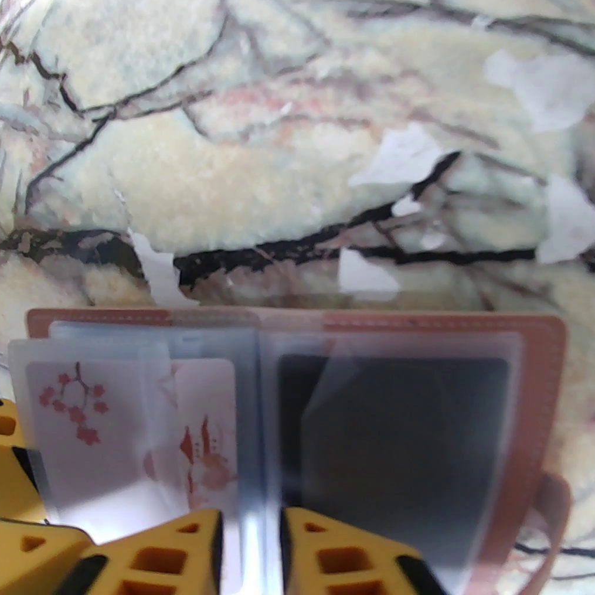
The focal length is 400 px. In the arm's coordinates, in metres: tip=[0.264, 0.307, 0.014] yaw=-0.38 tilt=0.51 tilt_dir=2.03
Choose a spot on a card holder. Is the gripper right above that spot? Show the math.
Card holder: at (336, 374)
Going straight down, the gripper lands at: (278, 475)
Offset right in the image ~ 0.014 m
Offset up in the image ~ 0.030 m
Image right, in the arm's axes = (cos(yaw), sin(yaw)) = (cos(-0.38), sin(-0.38)) = (0.929, -0.371)
Image up, in the arm's axes = (-sin(yaw), cos(yaw)) = (0.371, 0.929)
Move = offset right * image right + offset up * image up = 0.014 * (0.929, -0.371) + 0.030 * (0.371, 0.929) = (0.024, 0.023) m
Goal = tip + move = (0.264, 0.307) + (0.024, 0.023) = (0.288, 0.330) m
Distance to move = sqrt(0.024**2 + 0.023**2) = 0.033 m
Lined up (within 0.02 m)? 0.033 >= 0.02, so no
